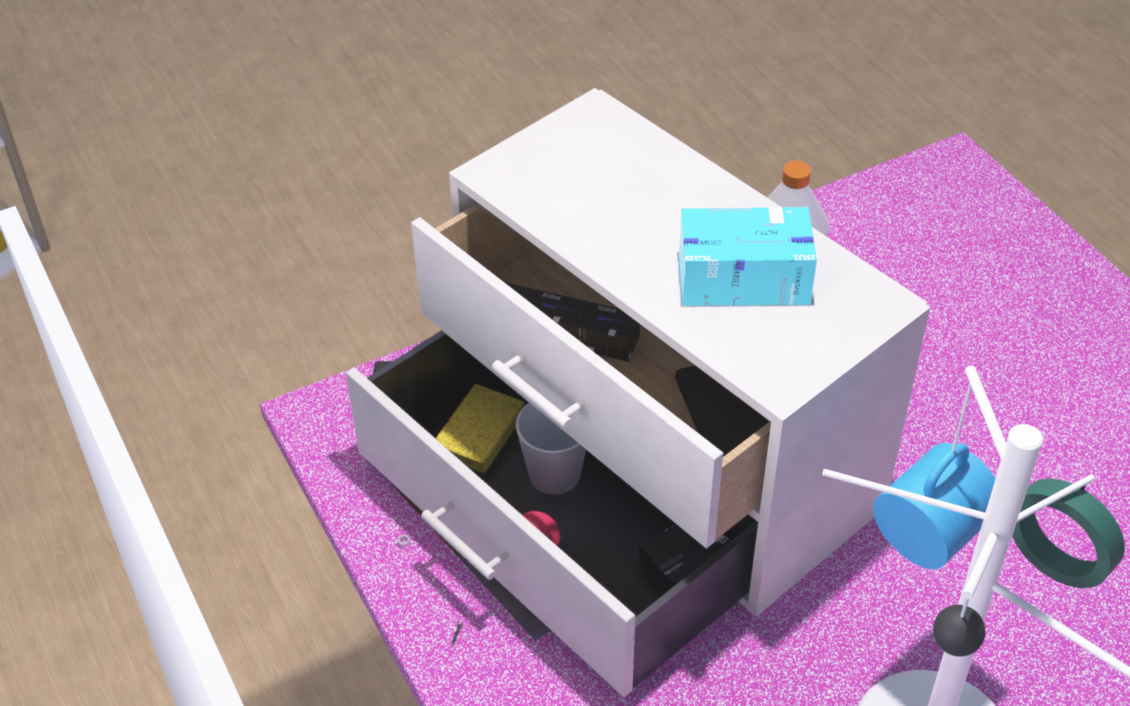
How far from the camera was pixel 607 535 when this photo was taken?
1771 mm

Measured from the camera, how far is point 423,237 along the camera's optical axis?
5.549 ft

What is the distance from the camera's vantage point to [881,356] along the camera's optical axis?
1557 millimetres

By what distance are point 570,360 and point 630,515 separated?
0.924 ft

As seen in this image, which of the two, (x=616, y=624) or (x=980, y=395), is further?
(x=616, y=624)

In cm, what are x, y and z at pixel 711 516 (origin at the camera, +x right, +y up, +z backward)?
(14.1, -15.8, -153.3)

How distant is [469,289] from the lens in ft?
5.482

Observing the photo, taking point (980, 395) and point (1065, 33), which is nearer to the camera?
point (980, 395)

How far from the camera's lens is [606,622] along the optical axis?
156.6 centimetres

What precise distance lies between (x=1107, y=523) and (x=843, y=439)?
318 mm

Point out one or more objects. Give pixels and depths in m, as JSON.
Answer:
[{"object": "mug", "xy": [930, 524], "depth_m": 1.442}, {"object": "sponge", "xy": [481, 428], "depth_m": 1.843}]

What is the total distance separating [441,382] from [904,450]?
55.2 cm

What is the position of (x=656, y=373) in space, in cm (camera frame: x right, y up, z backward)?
(9.9, -2.3, -172.6)

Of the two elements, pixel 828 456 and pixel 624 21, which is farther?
pixel 624 21

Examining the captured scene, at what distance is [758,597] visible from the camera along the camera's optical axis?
1686 mm

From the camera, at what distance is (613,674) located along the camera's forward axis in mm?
1620

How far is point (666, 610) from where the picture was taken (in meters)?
1.589

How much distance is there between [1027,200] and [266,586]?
4.888ft
